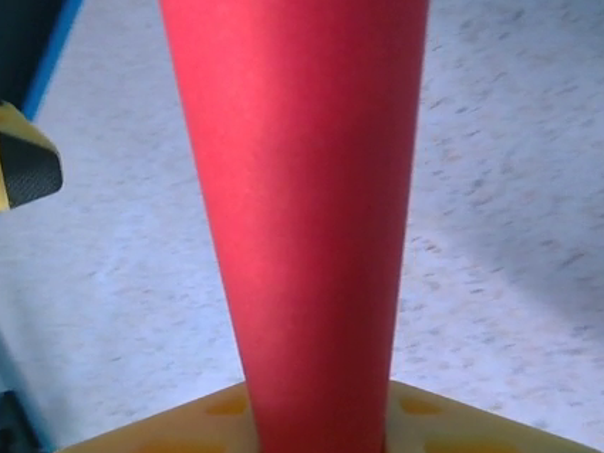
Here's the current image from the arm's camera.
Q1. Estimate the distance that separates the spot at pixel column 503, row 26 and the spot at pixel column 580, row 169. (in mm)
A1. About 82 mm.

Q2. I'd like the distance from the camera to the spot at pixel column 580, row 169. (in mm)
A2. About 237 mm.

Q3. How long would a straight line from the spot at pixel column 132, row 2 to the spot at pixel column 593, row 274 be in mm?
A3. About 430 mm.

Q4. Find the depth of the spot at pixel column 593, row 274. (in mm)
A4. About 230 mm.

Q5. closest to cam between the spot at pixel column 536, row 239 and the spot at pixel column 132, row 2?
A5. The spot at pixel column 536, row 239.

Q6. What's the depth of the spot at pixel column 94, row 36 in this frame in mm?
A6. About 517 mm.

